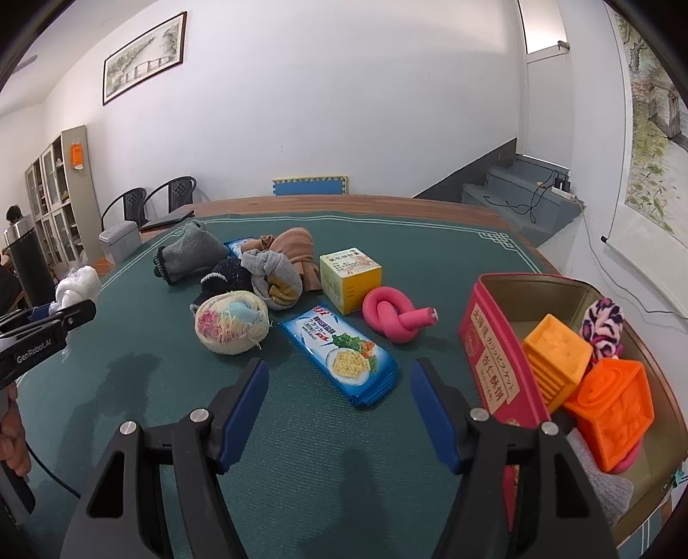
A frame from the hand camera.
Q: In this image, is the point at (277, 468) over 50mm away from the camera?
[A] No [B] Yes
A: B
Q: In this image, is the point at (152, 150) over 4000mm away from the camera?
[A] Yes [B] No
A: B
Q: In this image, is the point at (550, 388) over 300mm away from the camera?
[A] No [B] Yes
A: A
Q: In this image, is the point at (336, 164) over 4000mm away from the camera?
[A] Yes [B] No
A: B
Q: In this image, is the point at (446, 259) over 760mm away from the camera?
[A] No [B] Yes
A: A
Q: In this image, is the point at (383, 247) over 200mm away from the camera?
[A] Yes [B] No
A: A
